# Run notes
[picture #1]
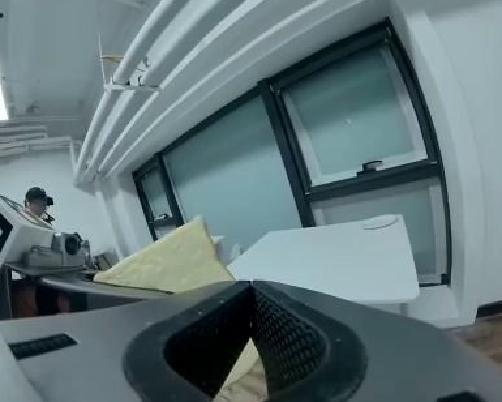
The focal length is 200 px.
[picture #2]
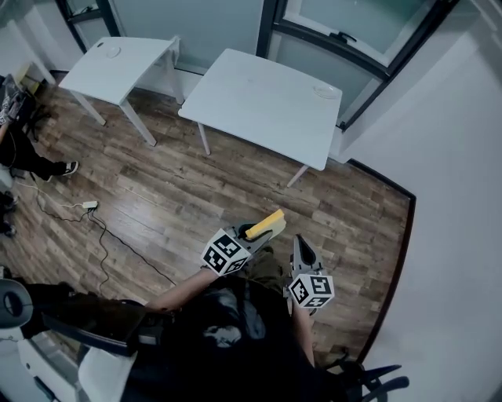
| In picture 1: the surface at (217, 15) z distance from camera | 0.769m |
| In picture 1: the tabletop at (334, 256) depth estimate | 0.736m |
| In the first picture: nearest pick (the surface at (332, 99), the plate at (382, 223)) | the plate at (382, 223) |
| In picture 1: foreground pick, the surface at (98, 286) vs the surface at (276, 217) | the surface at (98, 286) |
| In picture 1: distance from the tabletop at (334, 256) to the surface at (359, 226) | 0.290m |
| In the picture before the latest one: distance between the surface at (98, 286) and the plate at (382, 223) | 1.010m |
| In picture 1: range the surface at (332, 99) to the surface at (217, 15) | 0.843m |
